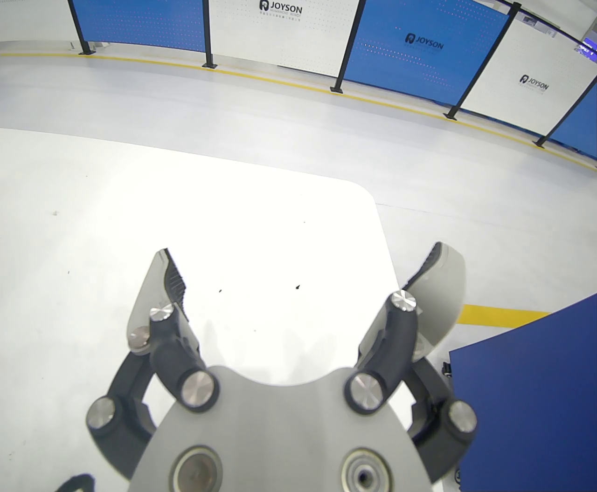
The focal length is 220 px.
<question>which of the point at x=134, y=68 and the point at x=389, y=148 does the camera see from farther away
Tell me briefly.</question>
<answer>That would be the point at x=134, y=68.</answer>
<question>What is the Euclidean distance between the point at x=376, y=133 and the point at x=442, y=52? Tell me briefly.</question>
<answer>I'd say 1.19 m.</answer>
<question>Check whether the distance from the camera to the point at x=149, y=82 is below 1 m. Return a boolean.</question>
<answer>False</answer>
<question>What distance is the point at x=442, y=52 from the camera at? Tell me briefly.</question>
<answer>2.01 m, roughly.</answer>
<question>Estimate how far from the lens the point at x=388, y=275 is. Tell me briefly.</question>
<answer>0.31 m or so.</answer>
